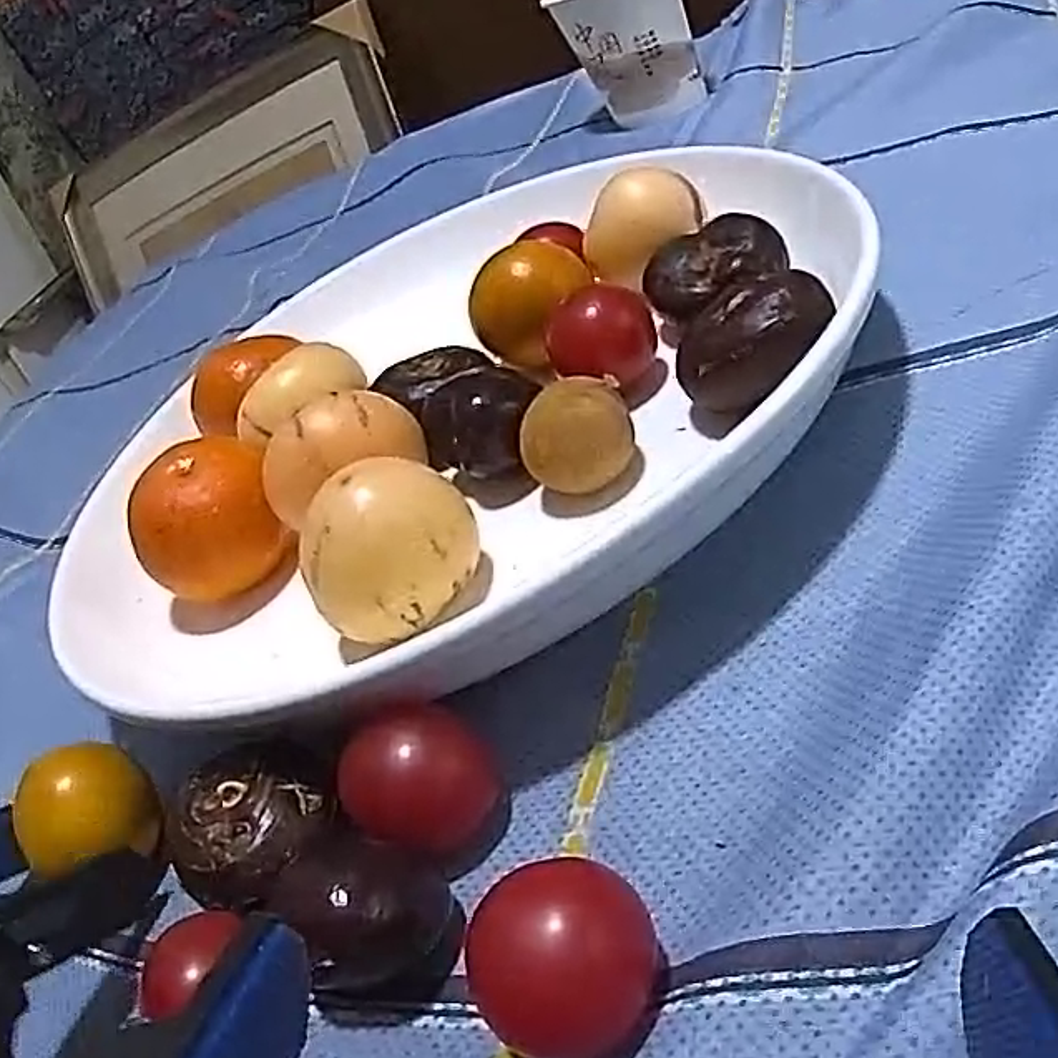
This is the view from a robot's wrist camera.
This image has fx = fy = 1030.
Input: What's the grasp width for the red tomato? Use a full sentence.
Output: The red tomato is approximately 29 mm in width.
Input: Find the depth of the red tomato. Use a full sentence.
Output: The image puts the red tomato at a depth of 141 mm.
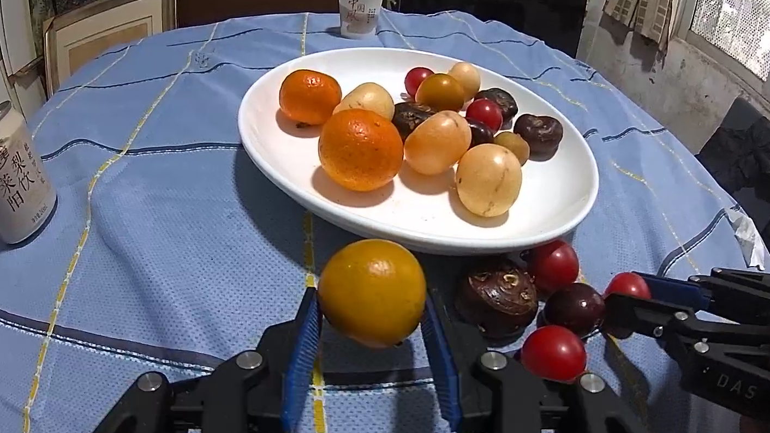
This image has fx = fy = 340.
Input: Find the depth of the yellow-orange fruit. Use a full sentence.
Output: The image puts the yellow-orange fruit at a depth of 97 mm.
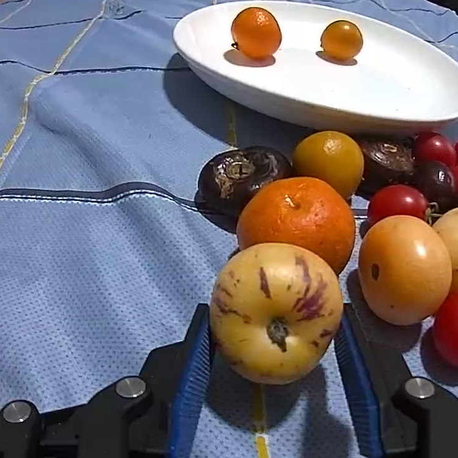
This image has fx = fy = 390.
Input: Find the depth of the white plate. Use a full sentence.
Output: The image puts the white plate at a depth of 294 mm.
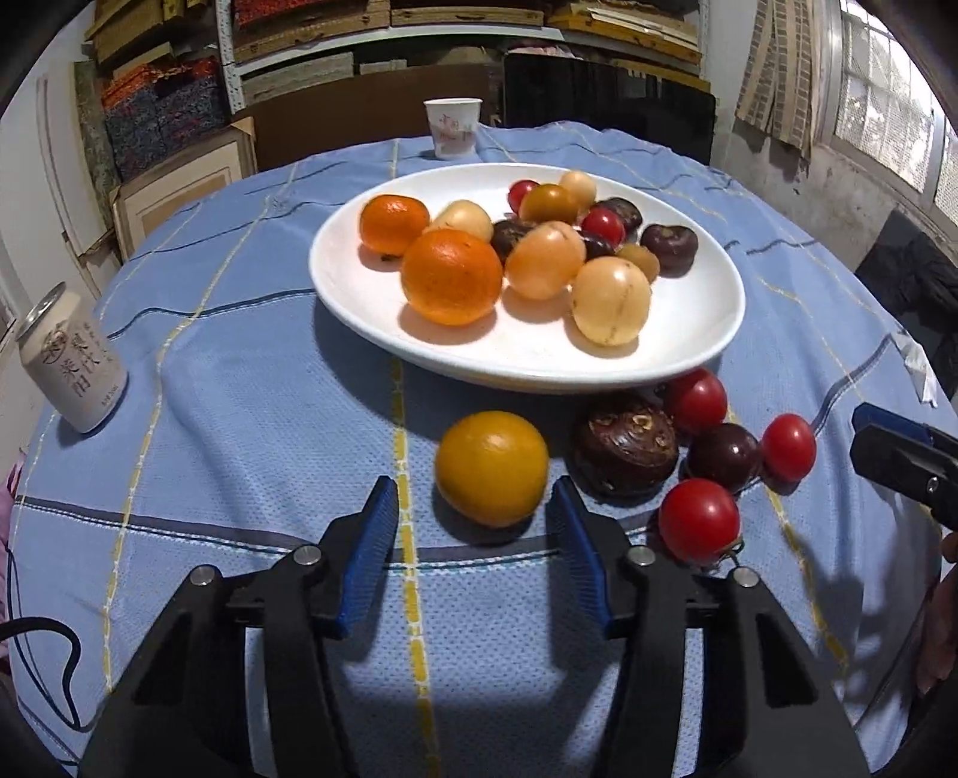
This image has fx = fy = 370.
Input: Find the depth of the dark brown wrinkled fruit at pixel (x=624, y=452). Use a full sentence.
Output: The image puts the dark brown wrinkled fruit at pixel (x=624, y=452) at a depth of 116 mm.
